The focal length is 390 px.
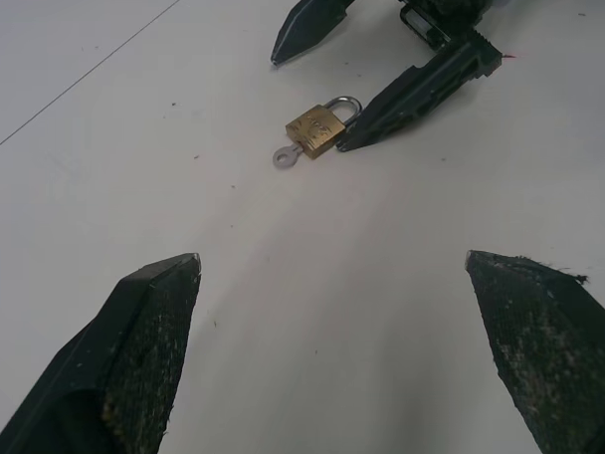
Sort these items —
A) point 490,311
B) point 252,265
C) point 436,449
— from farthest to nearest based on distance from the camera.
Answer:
point 252,265
point 436,449
point 490,311

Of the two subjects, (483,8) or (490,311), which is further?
(483,8)

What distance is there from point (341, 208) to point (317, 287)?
4.2cm

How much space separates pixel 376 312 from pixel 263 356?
0.158ft

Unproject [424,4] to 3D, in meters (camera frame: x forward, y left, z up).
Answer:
(0.202, -0.063, 0.115)

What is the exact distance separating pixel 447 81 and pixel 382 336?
121 mm

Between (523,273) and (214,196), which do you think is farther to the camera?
(214,196)

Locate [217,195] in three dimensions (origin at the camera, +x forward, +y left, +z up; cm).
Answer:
(19.8, 4.3, 1.6)

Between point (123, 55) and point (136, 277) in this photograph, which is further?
point (123, 55)

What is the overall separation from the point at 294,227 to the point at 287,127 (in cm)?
5.6

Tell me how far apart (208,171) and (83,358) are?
0.154 meters

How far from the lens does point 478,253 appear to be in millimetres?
101

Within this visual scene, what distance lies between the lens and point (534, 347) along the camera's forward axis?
0.242 ft

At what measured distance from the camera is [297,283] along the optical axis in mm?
171

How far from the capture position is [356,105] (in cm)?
21.2

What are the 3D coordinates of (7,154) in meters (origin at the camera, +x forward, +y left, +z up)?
(0.226, 0.172, 0.042)

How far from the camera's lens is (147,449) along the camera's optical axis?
69 mm

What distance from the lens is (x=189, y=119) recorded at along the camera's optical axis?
8.77 inches

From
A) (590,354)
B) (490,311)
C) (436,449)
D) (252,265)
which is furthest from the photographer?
(252,265)

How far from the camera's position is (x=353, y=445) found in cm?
13.4

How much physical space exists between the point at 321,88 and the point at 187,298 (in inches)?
6.51

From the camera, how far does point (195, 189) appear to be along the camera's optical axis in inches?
7.90

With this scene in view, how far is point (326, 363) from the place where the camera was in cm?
15.0
